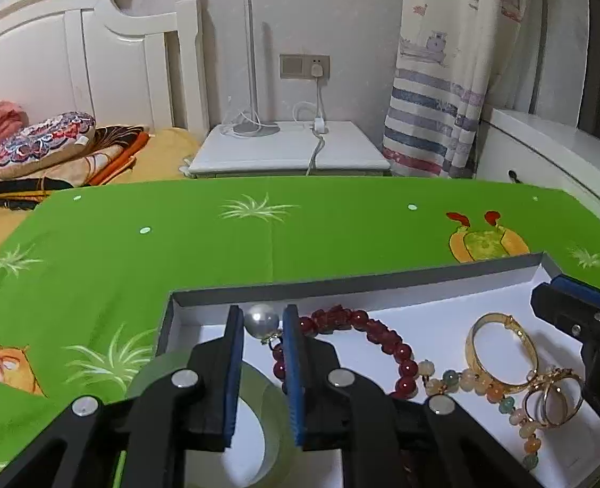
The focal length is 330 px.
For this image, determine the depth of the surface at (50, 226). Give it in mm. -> 290 millimetres
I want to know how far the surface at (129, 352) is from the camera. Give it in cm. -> 17.9 centimetres
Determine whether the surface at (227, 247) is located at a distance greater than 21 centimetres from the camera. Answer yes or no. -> Yes
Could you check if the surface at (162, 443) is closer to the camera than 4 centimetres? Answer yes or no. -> No
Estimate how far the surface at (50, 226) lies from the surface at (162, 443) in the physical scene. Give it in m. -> 0.348 metres
